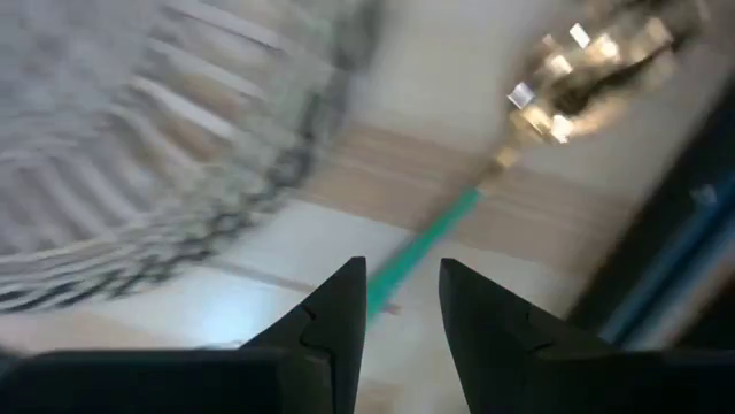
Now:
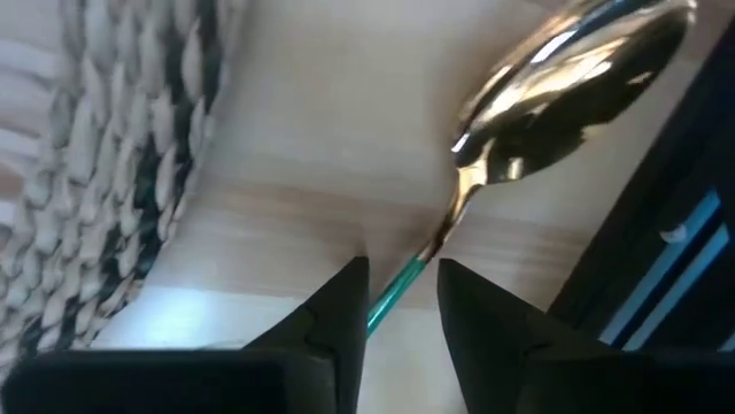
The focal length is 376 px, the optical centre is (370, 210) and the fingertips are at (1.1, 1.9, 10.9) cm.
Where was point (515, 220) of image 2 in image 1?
[560, 177]
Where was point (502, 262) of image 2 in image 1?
[547, 215]
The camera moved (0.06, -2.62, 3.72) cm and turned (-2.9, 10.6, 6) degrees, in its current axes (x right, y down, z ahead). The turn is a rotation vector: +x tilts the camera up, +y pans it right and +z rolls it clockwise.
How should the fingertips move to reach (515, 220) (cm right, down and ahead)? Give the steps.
Match in image 1: (560, 177)
Lens distortion: small
Without the rotation = (560, 177) rotated by (2.9, -10.6, -6) degrees = (475, 146)
Shift in y = 146 − 220 = -74 px
Pixels from centre = 146 − 210 = -64 px
Depth = (focal length × move down − pixels from centre × move ahead) / shift = (376 × (-2.62) − (-64) × 3.72) / (-74) = (-985.12 − (-238.08)) / (-74) = -747.04 / (-74) = 10.1 cm
Right of the camera = (x − centre x) × depth / focal length = (515 − 370) × 10.1 / 376 = 3.9 cm
Down from the camera = (y − centre y) × depth / focal length = (220 − 210) × 10.1 / 376 = 0.3 cm
Offset = (right, down, depth) − fingertips = (3.9, 0.3, 10.1) − (1.1, 1.9, 10.9) = (2.8, -1.6, -0.8) cm
Between the fingers? maybe
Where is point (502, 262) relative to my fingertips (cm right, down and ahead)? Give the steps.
Match in image 1: (547, 215)
Lens distortion: small
Without the rotation = (547, 215) rotated by (2.9, -10.6, -6) degrees = (467, 182)
Shift in y = 182 − 262 = -80 px
Pixels from centre = 182 − 210 = -28 px
Depth = (focal length × move down − pixels from centre × move ahead) / shift = (376 × (-2.62) − (-28) × 3.72) / (-80) = (-985.12 − (-104.16)) / (-80) = -880.96 / (-80) = 11.0 cm
Right of the camera = (x − centre x) × depth / focal length = (502 − 370) × 11.0 / 376 = 3.9 cm
Down from the camera = (y − centre y) × depth / focal length = (262 − 210) × 11.0 / 376 = 1.5 cm
Offset = (right, down, depth) − fingertips = (3.9, 1.5, 11.0) − (1.1, 1.9, 10.9) = (2.8, -0.4, 0.1) cm
Between the fingers? maybe
